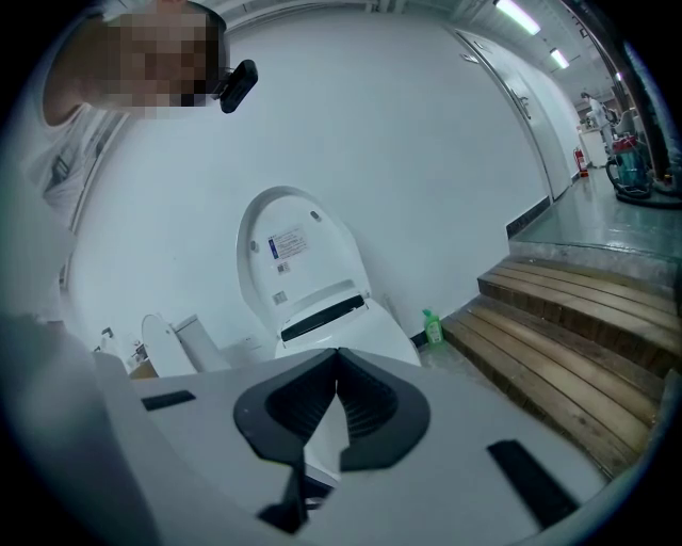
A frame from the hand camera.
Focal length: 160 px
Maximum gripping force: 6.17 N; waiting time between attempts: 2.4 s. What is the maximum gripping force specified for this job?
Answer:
6.17 N
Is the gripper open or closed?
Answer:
The gripper's jaws are nearly closed, with their tips together or almost touching.
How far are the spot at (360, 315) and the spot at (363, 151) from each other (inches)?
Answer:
27.5 inches.
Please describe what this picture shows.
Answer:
A fisheye view from a gripper shows a white toilet with its lid raised against a pale wall, with a green bottle and wooden steps to its right and a person with a blurred face at the upper left.
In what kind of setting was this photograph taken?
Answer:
An indoor workspace with a toilet
